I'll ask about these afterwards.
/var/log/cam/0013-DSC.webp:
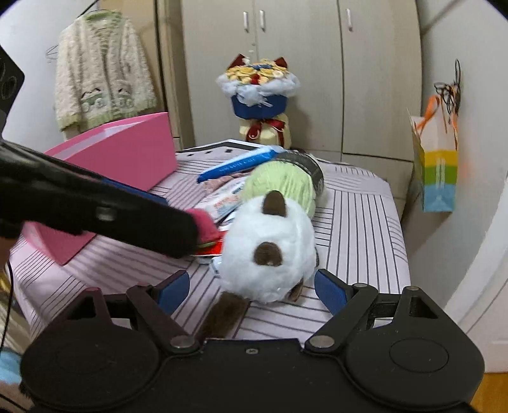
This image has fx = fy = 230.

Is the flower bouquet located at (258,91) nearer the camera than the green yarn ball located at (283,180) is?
No
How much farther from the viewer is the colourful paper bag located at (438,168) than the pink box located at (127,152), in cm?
15.2 cm
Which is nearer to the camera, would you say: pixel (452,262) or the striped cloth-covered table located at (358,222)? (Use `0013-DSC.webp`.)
The striped cloth-covered table located at (358,222)
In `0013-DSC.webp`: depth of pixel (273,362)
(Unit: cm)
5.1 cm
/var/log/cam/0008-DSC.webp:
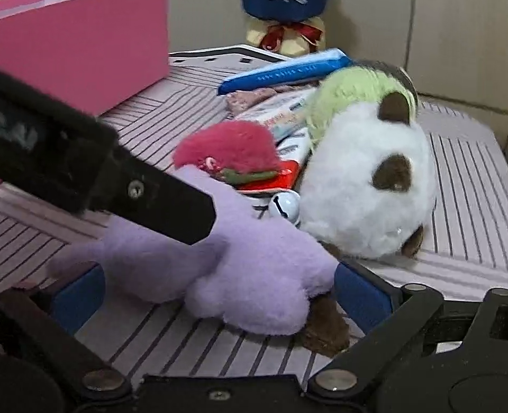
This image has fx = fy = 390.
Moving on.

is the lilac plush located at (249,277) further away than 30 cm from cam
No
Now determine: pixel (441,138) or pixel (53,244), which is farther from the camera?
Pixel (441,138)
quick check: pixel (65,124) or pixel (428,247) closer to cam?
Pixel (65,124)
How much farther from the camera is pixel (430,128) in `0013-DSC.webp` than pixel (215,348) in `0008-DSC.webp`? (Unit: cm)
30.2 cm
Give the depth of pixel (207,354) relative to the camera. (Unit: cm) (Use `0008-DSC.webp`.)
14.9 cm
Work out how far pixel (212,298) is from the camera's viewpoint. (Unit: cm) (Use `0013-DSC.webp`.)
18.6 cm
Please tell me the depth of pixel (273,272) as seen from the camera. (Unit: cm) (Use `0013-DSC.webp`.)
14.9 cm
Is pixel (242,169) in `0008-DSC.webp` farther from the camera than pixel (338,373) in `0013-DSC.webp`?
Yes
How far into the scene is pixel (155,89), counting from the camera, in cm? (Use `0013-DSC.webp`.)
109.6 cm
